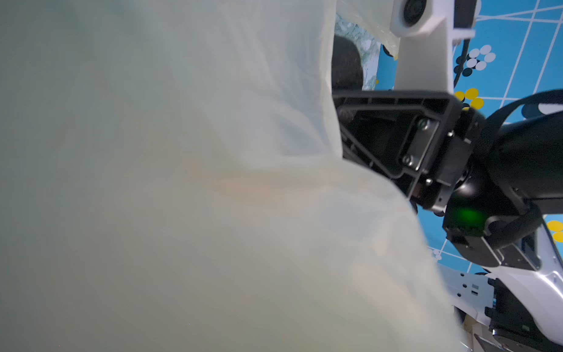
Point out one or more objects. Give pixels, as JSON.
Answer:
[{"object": "film", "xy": [177, 182]}]

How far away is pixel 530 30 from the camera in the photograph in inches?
16.85

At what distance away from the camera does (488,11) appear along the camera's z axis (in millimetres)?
460

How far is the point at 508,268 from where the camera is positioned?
0.187 m

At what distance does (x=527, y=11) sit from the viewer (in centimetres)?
42.2

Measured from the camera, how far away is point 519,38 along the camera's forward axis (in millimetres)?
443

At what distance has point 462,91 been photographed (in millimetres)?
538
